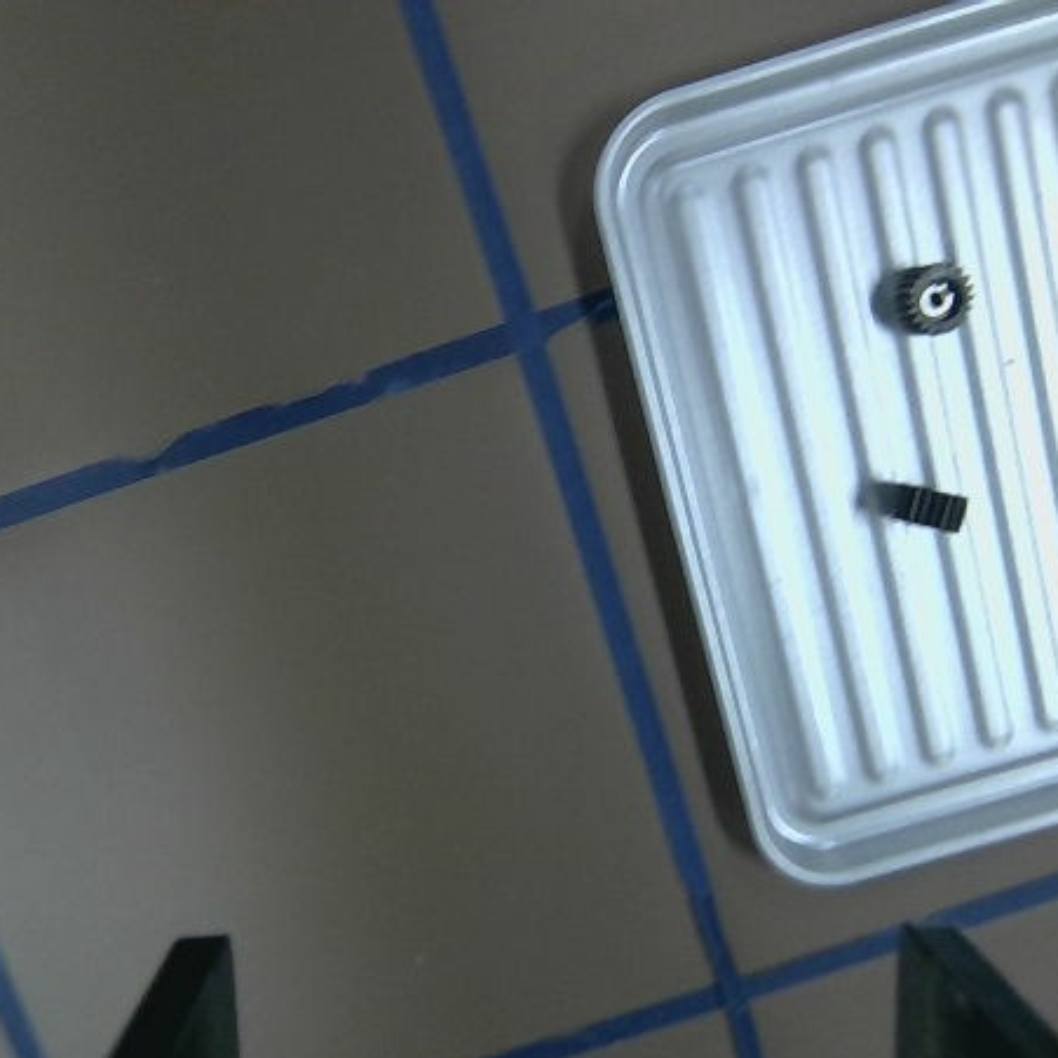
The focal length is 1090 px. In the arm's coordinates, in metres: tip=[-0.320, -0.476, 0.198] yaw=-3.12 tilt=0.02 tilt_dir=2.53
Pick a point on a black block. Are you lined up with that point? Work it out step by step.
Black block: pixel (920, 503)
Going straight down, the gripper lands at: (505, 659)
Gap right in the image ≈ 0.135 m
Gap up in the image ≈ 0.051 m
Image right, in the arm's axes = (cos(yaw), sin(yaw)) = (cos(-3.12), sin(-3.12)) = (-1.000, -0.022)
Image up, in the arm's axes = (-sin(yaw), cos(yaw)) = (0.022, -1.000)
Move = gap right × image right + gap up × image up = 0.135 × (-1.000, -0.022) + 0.051 × (0.022, -1.000) = (-0.134, -0.054) m
Target = tip + move = (-0.320, -0.476) + (-0.134, -0.054) = (-0.454, -0.530) m
Distance to move = √((-0.134)² + (-0.054)²) = 0.144 m
Lined up (within 0.02 m)? 0.144 ≥ 0.02, so no
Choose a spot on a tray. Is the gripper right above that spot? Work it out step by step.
Tray: pixel (803, 681)
Going straight down, the gripper lands at: (505, 659)
Gap right in the image ≈ 0.101 m
Gap up in the image ≈ -0.009 m
Image right, in the arm's axes = (cos(yaw), sin(yaw)) = (cos(-3.12), sin(-3.12)) = (-1.000, -0.022)
Image up, in the arm's axes = (-sin(yaw), cos(yaw)) = (0.022, -1.000)
Move = gap right × image right + gap up × image up = 0.101 × (-1.000, -0.022) + (-0.009) × (0.022, -1.000) = (-0.101, 0.007) m
Target = tip + move = (-0.320, -0.476) + (-0.101, 0.007) = (-0.421, -0.469) m
Distance to move = √((-0.101)² + 0.007²) = 0.101 m
Lined up (within 0.02 m)? 0.101 ≥ 0.02, so no
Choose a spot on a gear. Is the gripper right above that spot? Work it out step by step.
Gear: pixel (932, 296)
Going straight down, the gripper lands at: (505, 659)
Gap right in the image ≈ 0.137 m
Gap up in the image ≈ 0.116 m
Image right, in the arm's axes = (cos(yaw), sin(yaw)) = (cos(-3.12), sin(-3.12)) = (-1.000, -0.022)
Image up, in the arm's axes = (-sin(yaw), cos(yaw)) = (0.022, -1.000)
Move = gap right × image right + gap up × image up = 0.137 × (-1.000, -0.022) + 0.116 × (0.022, -1.000) = (-0.134, -0.119) m
Target = tip + move = (-0.320, -0.476) + (-0.134, -0.119) = (-0.454, -0.595) m
Distance to move = √((-0.134)² + (-0.119)²) = 0.179 m
Lined up (within 0.02 m)? 0.179 ≥ 0.02, so no
